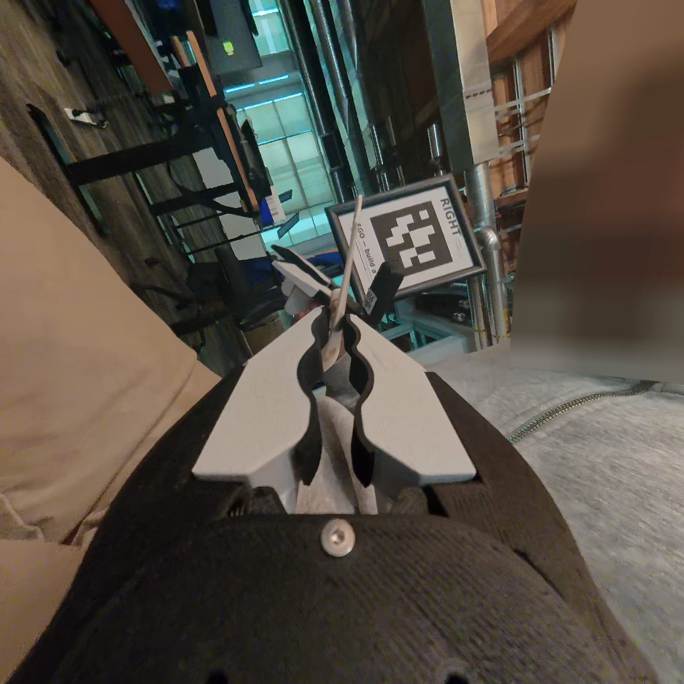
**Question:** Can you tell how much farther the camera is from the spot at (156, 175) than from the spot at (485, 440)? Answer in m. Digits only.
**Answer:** 2.9

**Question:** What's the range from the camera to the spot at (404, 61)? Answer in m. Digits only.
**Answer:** 3.5

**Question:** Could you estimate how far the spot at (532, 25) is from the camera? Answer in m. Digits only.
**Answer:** 2.2

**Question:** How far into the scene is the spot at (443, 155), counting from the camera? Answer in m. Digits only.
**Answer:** 2.8

